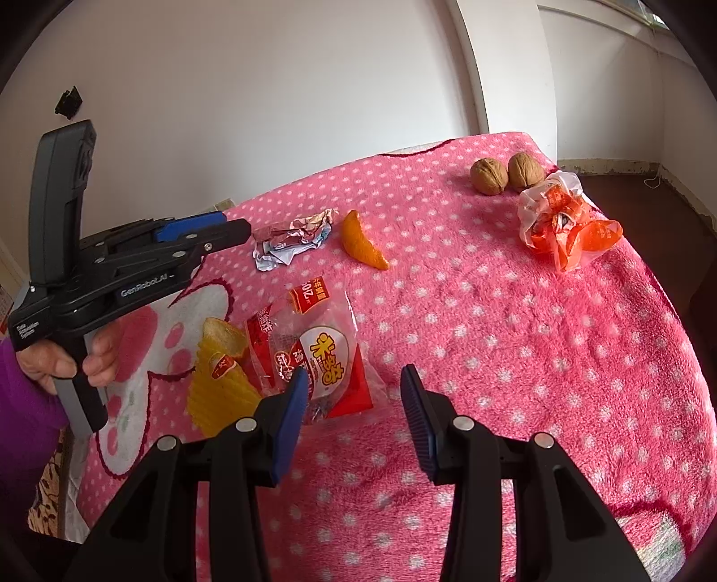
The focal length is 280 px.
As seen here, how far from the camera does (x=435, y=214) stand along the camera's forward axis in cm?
20.7

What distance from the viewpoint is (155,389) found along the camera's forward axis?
189 mm

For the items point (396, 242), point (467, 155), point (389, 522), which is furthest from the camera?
point (467, 155)

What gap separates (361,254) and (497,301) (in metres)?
0.096

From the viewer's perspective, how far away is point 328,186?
28.9cm

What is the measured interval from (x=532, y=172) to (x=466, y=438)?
0.206 metres

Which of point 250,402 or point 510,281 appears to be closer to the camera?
point 250,402

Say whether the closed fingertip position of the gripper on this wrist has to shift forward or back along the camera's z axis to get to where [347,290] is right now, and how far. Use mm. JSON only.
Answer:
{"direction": "forward", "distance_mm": 58}

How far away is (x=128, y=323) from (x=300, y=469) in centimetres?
30.8

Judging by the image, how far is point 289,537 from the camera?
9.4 centimetres

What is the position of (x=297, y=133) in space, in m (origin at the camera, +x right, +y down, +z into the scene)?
(-0.202, -0.584, 0.799)

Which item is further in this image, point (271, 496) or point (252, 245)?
point (252, 245)

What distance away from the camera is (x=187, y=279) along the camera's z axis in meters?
0.121

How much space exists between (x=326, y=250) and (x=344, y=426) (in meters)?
0.143

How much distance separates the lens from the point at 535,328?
0.122m

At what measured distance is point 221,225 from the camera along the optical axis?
16.4cm

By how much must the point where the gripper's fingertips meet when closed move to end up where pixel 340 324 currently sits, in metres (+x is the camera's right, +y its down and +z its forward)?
(-0.009, -0.026, 0.006)

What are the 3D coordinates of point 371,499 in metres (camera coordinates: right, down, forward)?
(0.006, 0.085, 0.099)

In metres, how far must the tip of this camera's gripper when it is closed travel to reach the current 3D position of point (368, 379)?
0.010

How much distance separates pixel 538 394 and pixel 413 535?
0.083 m

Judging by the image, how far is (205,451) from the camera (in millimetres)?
67

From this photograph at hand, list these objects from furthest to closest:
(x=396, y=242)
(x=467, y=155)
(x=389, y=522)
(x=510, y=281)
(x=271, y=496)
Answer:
(x=467, y=155)
(x=396, y=242)
(x=510, y=281)
(x=271, y=496)
(x=389, y=522)

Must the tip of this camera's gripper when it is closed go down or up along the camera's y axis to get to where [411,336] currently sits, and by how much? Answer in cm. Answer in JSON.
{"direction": "up", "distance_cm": 1.9}

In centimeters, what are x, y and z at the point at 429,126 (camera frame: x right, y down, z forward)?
(24.6, -60.1, 77.1)

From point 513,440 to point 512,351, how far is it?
0.060 metres

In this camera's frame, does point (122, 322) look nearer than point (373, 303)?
No

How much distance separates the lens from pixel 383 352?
14.8 centimetres
